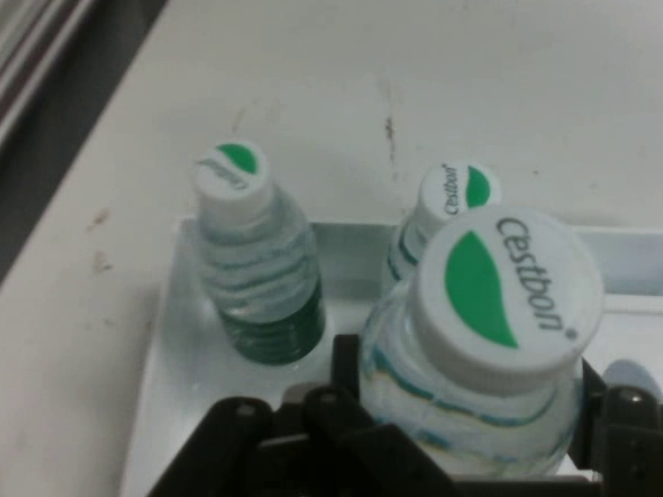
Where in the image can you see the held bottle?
(490, 346)

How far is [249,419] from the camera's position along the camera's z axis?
0.426ft

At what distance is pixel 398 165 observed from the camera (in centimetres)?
49.4

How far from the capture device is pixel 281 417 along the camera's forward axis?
137 mm

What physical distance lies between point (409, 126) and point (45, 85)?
32.2cm

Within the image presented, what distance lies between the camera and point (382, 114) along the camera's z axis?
515 mm

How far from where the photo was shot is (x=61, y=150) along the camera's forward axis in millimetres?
601

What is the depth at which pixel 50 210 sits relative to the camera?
1.617 ft

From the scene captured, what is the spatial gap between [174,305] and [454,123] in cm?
24.8

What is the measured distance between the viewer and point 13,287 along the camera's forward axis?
467 mm

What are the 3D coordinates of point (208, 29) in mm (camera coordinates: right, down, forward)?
(-100, -179, 565)

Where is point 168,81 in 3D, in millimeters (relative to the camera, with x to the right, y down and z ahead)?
(-127, -131, 542)

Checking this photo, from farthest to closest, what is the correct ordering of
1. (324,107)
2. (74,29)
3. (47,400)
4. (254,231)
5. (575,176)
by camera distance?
(74,29)
(324,107)
(575,176)
(47,400)
(254,231)

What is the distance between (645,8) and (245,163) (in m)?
0.421

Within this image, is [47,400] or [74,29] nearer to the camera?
[47,400]

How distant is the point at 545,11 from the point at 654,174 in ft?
0.538

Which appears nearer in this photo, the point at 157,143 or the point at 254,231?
the point at 254,231

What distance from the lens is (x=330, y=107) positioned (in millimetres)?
521
